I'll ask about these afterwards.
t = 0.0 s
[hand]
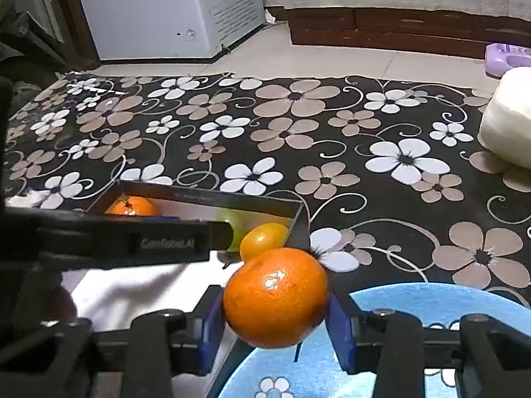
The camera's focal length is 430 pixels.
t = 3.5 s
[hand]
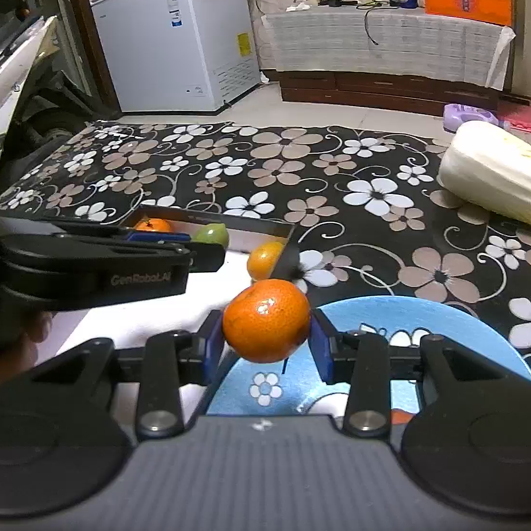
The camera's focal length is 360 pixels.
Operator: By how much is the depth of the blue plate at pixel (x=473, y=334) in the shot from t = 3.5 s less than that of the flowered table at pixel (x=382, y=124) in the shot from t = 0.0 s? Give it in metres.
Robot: 0.238 m
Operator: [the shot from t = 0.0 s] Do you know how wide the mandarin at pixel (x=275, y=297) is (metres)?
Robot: 0.035 m
